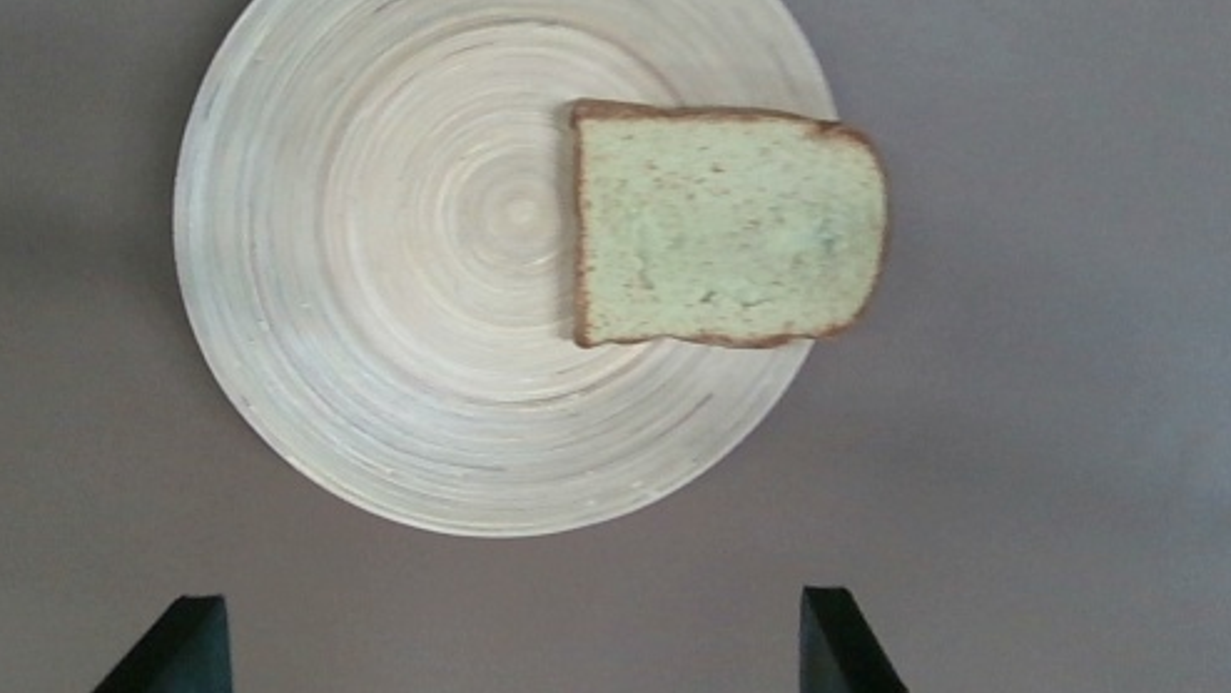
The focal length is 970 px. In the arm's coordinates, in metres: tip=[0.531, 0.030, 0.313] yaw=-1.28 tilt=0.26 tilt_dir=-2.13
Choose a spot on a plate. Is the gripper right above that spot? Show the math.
Plate: at (377, 183)
Where the gripper would land: (445, 203)
Offset right in the image ≈ -0.031 m
Offset up in the image ≈ 0.012 m
Image right, in the arm's axes = (cos(yaw), sin(yaw)) = (cos(-1.28), sin(-1.28)) = (0.287, -0.958)
Image up, in the arm's axes = (-sin(yaw), cos(yaw)) = (0.958, 0.287)
Move = offset right × image right + offset up × image up = -0.031 × (0.287, -0.958) + 0.012 × (0.958, 0.287) = (0.003, 0.033) m
New position = tip + move = (0.531, 0.030) + (0.003, 0.033) = (0.534, 0.063) m
Distance to move = √(0.003² + 0.033²) = 0.033 m
Lined up (within 0.02 m)? 0.033 ≥ 0.02, so no
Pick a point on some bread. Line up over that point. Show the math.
Bread: at (731, 223)
Where the gripper would land: (445, 203)
Offset right in the image ≈ 0.127 m
Offset up in the image ≈ -0.009 m
Image right, in the arm's axes = (cos(yaw), sin(yaw)) = (cos(-1.28), sin(-1.28)) = (0.287, -0.958)
Image up, in the arm's axes = (-sin(yaw), cos(yaw)) = (0.958, 0.287)
Move = offset right × image right + offset up × image up = 0.127 × (0.287, -0.958) + (-0.009) × (0.958, 0.287) = (0.028, -0.124) m
New position = tip + move = (0.531, 0.030) + (0.028, -0.124) = (0.559, -0.094) m
Distance to move = √(0.028² + (-0.124)²) = 0.127 m
Lined up before moving (within 0.02 m)? 0.127 ≥ 0.02, so no
